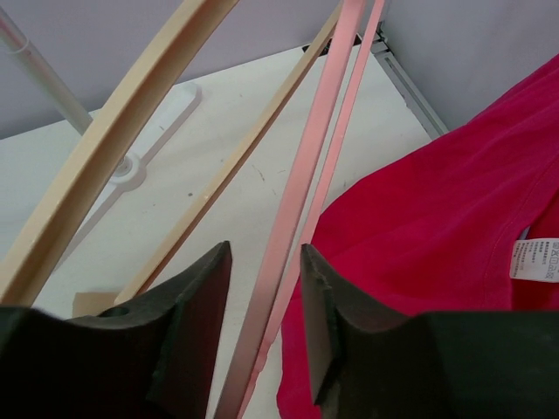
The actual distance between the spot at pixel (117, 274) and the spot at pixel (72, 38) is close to 34 cm.
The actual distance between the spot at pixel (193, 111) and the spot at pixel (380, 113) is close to 32 cm.
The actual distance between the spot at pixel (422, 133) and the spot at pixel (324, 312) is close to 55 cm.
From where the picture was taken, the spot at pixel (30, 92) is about 53 cm away.
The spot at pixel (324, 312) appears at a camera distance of 8 cm.
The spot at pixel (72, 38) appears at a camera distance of 48 cm.
